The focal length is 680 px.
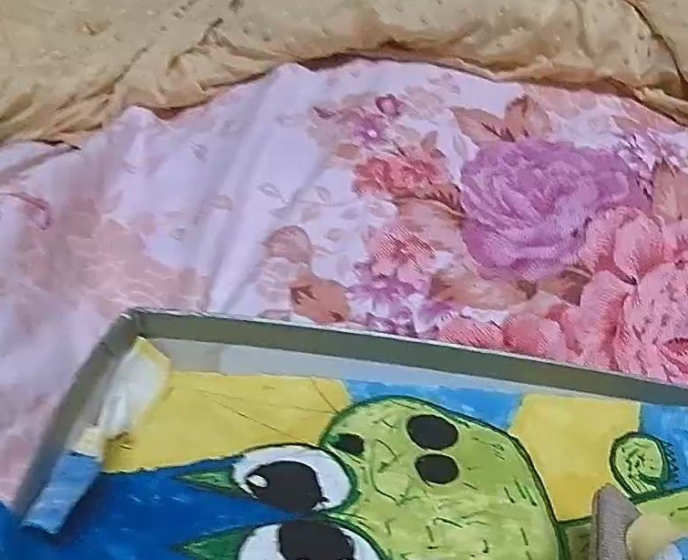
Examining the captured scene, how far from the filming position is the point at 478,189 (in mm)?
442

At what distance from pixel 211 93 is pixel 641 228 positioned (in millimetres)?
334

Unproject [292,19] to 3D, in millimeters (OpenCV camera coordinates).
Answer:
(-46, -207, 513)

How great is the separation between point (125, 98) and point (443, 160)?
9.79 inches

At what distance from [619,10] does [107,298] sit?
451 millimetres

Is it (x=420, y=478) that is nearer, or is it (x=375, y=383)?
(x=420, y=478)

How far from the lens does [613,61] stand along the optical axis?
0.49 metres

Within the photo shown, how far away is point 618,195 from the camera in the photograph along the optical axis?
1.430 feet

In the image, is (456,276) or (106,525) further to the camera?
(456,276)

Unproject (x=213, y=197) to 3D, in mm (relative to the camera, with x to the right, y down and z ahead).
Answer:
(-83, -54, 430)

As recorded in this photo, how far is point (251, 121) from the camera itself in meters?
0.48

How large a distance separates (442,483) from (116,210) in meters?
0.27

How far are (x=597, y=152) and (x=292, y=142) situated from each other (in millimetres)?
213

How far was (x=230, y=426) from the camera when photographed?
0.31 m

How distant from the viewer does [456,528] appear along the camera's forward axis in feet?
0.88

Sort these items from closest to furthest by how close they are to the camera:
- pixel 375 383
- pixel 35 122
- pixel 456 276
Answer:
pixel 375 383, pixel 456 276, pixel 35 122

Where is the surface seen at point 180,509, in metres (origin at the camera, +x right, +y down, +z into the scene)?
(-0.069, 0.090, 0.262)

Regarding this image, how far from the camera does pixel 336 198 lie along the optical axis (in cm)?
42.9

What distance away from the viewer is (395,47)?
523mm

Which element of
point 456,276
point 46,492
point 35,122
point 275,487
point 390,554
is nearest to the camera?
point 46,492

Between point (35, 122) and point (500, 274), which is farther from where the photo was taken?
point (35, 122)

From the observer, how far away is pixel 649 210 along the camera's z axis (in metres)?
0.44

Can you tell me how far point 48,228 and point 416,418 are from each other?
0.713ft
